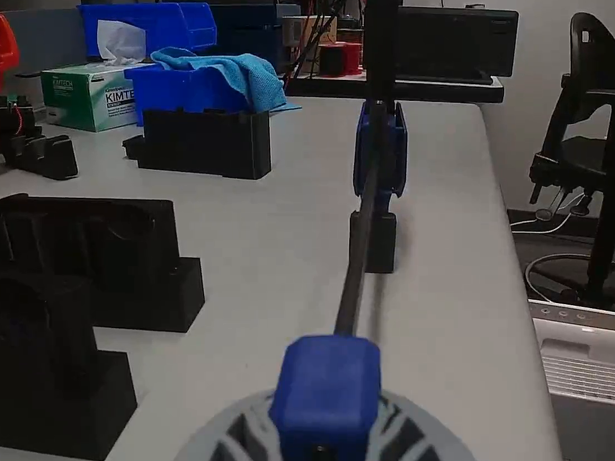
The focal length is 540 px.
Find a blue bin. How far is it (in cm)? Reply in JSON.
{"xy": [159, 90], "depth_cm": 67.6}
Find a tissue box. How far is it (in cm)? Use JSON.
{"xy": [90, 97], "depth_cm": 66.8}
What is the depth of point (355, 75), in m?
1.156
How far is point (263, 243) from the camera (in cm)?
36.3
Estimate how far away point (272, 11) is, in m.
1.066
